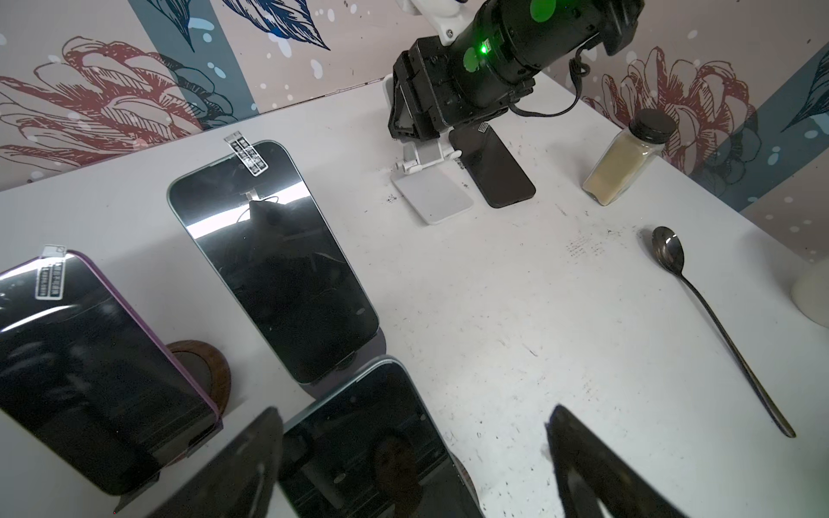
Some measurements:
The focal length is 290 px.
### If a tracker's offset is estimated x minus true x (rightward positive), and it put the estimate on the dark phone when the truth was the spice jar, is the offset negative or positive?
negative

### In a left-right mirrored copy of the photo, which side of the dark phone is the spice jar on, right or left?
left

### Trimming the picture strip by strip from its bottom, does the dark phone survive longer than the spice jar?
no

